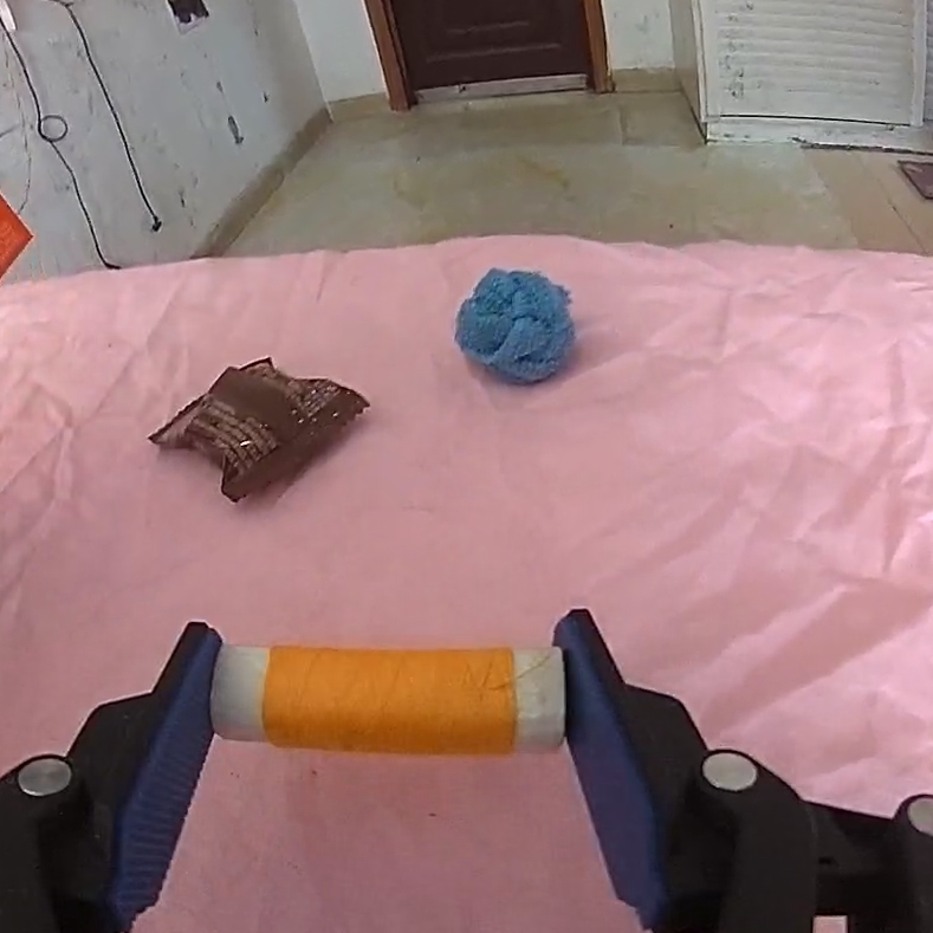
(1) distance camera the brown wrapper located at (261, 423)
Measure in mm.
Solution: Approx. 204 millimetres
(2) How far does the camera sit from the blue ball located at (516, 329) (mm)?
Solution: Approx. 199 millimetres
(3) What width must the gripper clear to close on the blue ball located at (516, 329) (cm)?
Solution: Approx. 3.5 centimetres
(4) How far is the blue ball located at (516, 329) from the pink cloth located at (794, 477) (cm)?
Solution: Approx. 8.6 centimetres
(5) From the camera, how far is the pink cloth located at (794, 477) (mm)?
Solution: Approx. 159 millimetres
